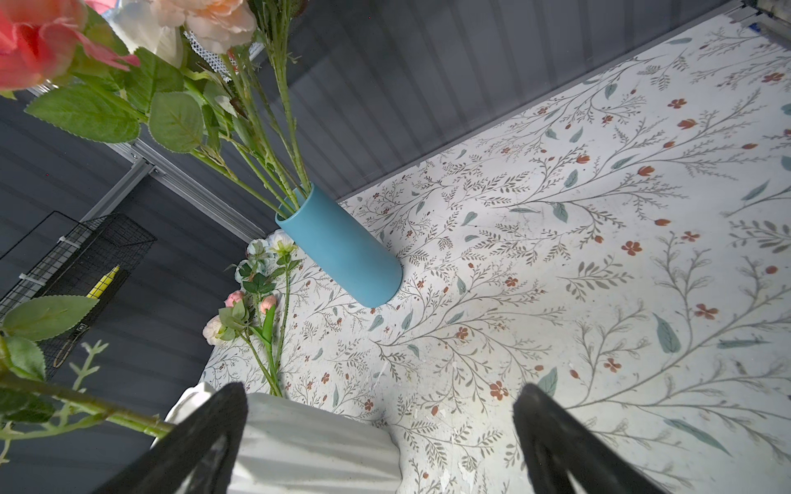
The range from the camera to the blue vase located at column 333, row 239 is 379 millimetres.
The blue vase located at column 333, row 239 has a width of 83 millimetres.
Checking the white vase located at column 306, row 450 against the pink bloom located at column 237, row 295, the farther from the camera turns out to be the pink bloom.
